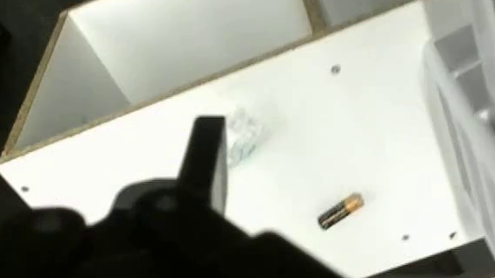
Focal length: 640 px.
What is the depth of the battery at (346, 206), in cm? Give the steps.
Real size ≈ 4.8 cm
Edge pixels: (319, 224), (362, 196)
Apparent size = √((362 - 319)² + (224 - 196)²) = 51 px
Distance = focal length × real size / apparent size = 640 × 4.8 / 51 = 60.2 cm
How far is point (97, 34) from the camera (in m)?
0.796
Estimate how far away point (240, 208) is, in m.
0.591
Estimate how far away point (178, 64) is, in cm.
82.1
